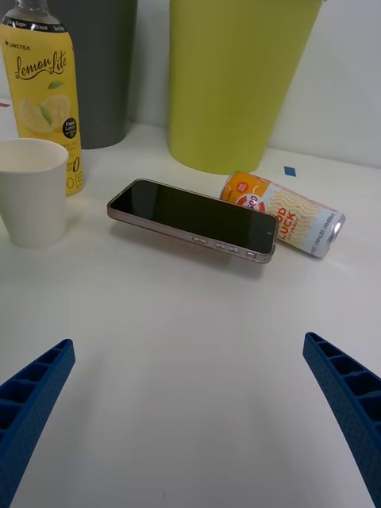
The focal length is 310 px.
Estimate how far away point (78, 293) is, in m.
0.257
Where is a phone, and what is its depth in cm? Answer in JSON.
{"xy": [253, 235], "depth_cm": 29.2}
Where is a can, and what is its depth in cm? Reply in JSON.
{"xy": [302, 223], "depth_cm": 32.3}
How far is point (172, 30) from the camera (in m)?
0.401
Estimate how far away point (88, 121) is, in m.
0.454
